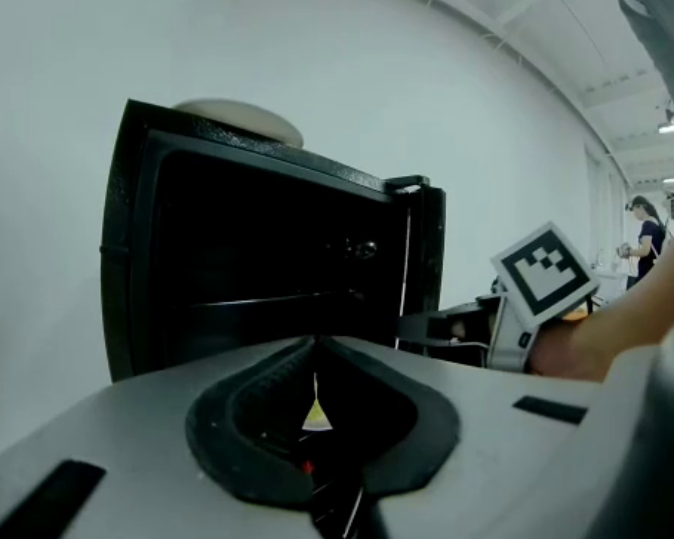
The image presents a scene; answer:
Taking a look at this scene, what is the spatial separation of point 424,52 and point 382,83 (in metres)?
0.455

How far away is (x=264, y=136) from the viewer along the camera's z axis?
16.9cm

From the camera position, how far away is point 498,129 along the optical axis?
117.8 centimetres

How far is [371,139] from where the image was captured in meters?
0.943

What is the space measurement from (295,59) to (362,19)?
539 millimetres

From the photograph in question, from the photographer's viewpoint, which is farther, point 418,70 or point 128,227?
point 418,70

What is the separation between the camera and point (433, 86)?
0.985 metres

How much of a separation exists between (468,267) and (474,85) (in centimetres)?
120.9

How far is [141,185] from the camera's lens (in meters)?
0.117

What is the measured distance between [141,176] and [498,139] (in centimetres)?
182.0

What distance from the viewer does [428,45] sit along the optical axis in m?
0.926

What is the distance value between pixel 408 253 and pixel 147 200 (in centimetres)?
33.0

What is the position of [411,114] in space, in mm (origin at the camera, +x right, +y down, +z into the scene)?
(409, -792, 977)

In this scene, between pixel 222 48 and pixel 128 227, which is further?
pixel 222 48

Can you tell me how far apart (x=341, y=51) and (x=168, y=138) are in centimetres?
122.4

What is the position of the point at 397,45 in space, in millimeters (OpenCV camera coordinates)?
(386, -1250, 876)

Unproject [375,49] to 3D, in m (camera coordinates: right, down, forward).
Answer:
(0.240, -1.161, 0.850)

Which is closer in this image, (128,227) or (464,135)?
(128,227)

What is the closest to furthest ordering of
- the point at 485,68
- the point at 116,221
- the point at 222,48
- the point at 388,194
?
the point at 116,221, the point at 388,194, the point at 222,48, the point at 485,68

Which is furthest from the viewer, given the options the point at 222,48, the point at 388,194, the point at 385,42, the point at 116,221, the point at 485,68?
the point at 485,68

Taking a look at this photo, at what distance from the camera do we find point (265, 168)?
0.179 m

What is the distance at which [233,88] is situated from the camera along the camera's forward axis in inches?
27.87

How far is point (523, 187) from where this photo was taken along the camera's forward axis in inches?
52.35
